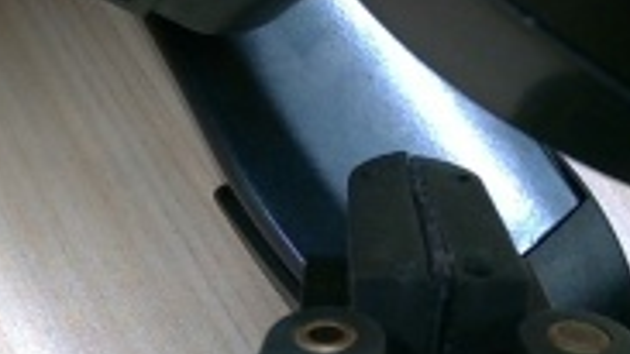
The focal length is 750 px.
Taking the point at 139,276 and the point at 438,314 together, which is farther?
the point at 139,276

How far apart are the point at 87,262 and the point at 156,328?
0.053 ft

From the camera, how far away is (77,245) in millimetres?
126

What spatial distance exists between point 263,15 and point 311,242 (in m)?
0.03

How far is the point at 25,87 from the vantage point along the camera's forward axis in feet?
0.45

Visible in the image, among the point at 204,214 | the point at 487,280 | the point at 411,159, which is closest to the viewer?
the point at 487,280

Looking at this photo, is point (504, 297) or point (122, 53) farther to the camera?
point (122, 53)

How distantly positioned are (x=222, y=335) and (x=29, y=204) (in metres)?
0.04

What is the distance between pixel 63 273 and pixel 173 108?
0.03 metres

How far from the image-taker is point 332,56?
0.12 m

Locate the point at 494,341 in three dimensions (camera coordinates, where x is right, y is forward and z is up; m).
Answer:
(0.019, 0.077, -0.017)

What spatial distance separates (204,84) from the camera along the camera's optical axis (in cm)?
12.4

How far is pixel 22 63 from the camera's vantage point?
138mm

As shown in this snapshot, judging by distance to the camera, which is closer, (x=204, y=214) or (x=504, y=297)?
(x=504, y=297)

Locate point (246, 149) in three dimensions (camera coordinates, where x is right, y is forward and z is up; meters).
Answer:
(-0.011, 0.119, 0.004)

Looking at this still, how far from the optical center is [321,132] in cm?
12.1

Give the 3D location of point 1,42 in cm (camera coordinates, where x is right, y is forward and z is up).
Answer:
(-5.8, 13.9, 2.5)

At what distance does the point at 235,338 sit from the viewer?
12.1 cm

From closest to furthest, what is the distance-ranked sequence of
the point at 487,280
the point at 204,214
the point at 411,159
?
the point at 487,280 → the point at 411,159 → the point at 204,214

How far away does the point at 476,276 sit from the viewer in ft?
0.26

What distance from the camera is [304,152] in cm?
11.9

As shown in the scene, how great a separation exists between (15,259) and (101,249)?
0.046 feet

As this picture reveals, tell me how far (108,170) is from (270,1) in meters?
0.05
